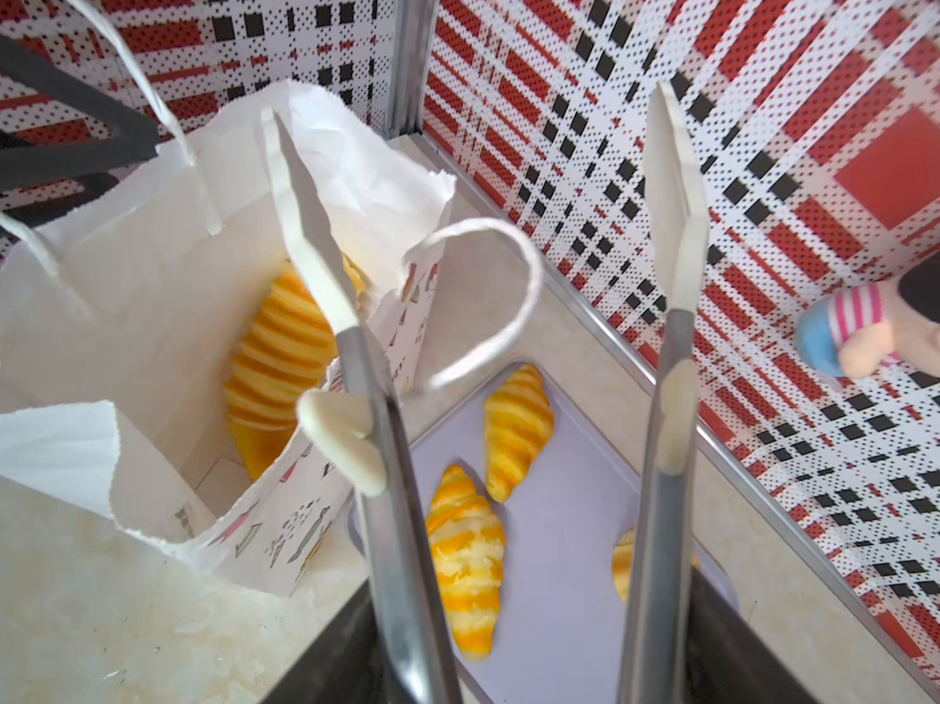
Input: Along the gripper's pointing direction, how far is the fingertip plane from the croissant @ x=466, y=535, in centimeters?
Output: around 21.0 centimeters
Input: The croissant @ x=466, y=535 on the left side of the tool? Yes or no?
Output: yes
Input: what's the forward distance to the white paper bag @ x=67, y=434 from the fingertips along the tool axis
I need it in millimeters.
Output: around 59 millimeters
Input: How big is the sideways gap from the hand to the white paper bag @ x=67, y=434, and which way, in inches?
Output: left: 6.4 inches
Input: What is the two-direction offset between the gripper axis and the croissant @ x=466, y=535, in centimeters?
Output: left: 5.6 centimeters / down: 20.8 centimeters
